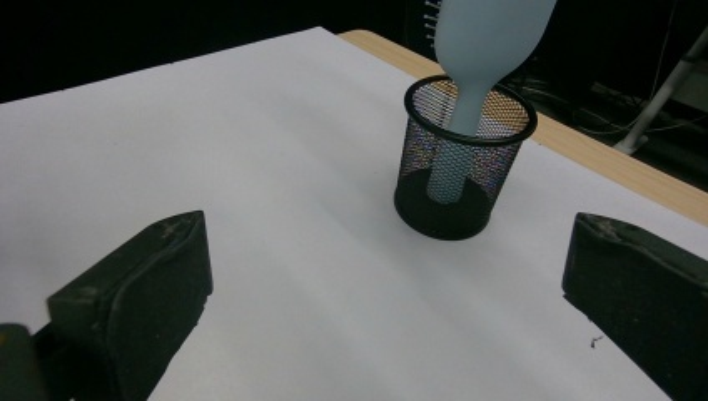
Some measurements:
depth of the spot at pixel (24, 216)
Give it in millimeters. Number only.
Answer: 287
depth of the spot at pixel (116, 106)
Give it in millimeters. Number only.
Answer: 403
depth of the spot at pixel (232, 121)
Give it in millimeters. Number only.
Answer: 395
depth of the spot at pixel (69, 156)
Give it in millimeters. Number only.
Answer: 340
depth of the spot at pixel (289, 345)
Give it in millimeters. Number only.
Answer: 225
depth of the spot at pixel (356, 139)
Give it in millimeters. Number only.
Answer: 380
